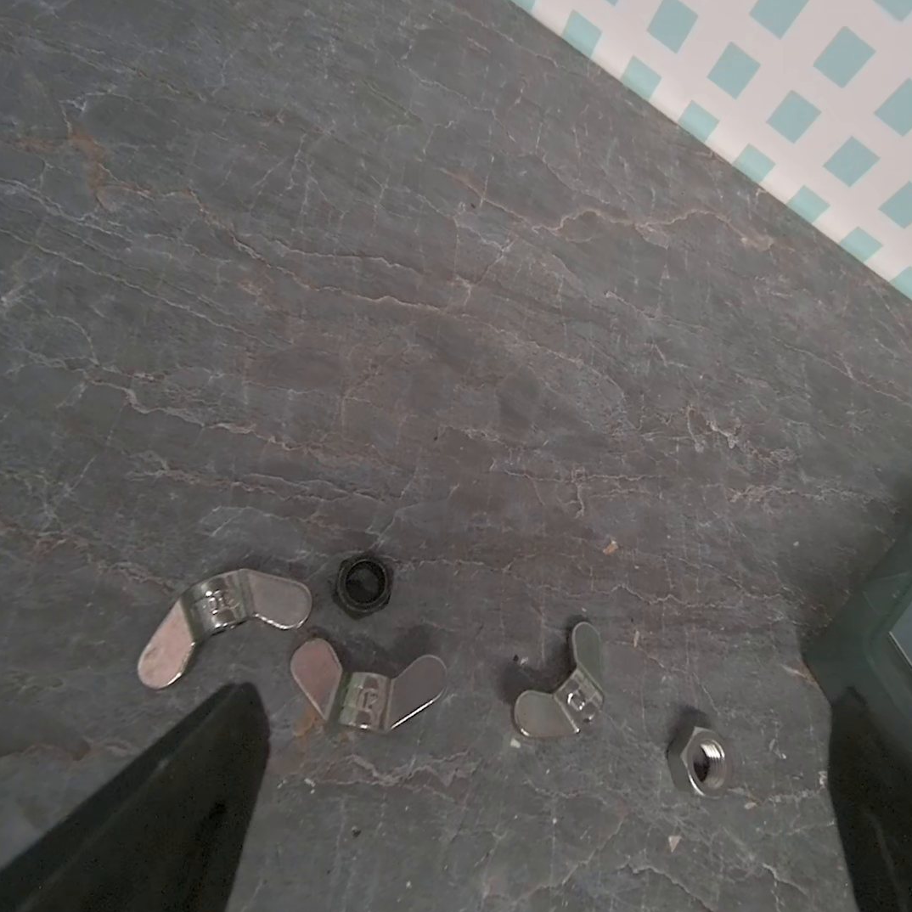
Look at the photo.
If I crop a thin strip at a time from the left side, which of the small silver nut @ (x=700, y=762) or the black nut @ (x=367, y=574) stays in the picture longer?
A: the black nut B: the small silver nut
B
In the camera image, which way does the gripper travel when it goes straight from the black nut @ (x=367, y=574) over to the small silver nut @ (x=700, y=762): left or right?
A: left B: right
B
